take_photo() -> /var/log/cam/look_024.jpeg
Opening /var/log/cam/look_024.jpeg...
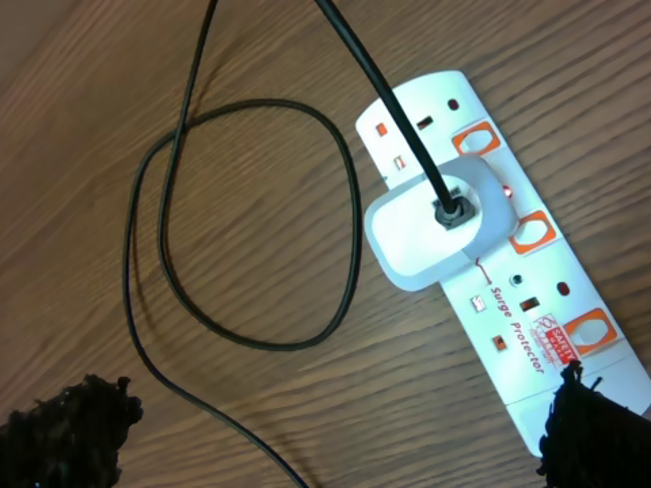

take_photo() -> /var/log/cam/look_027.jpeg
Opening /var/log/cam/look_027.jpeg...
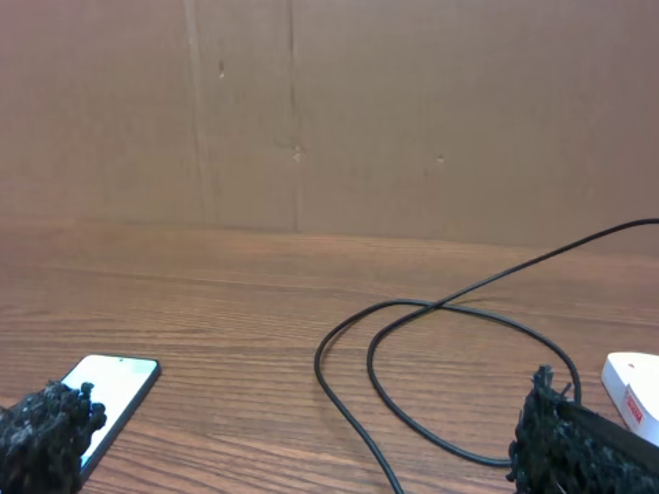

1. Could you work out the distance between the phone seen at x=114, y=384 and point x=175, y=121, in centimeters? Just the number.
40.7
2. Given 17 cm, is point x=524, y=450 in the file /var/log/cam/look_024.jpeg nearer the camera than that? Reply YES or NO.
NO.
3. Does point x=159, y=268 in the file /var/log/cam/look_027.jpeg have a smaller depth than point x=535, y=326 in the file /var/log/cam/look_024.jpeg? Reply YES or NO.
NO.
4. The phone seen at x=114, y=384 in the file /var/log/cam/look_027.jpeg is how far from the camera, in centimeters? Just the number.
35.6
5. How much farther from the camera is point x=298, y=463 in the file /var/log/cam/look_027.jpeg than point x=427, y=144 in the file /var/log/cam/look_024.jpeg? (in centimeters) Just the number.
6.7
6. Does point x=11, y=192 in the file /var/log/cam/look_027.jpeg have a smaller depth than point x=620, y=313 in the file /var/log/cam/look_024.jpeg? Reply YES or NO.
NO.
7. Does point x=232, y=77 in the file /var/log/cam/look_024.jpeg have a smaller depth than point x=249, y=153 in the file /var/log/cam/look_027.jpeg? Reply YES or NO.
YES.
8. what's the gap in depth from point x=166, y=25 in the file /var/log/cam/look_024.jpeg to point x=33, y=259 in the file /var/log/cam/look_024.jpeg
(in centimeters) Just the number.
7.6
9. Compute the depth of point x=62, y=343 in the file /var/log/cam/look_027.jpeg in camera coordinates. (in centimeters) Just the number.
42.0
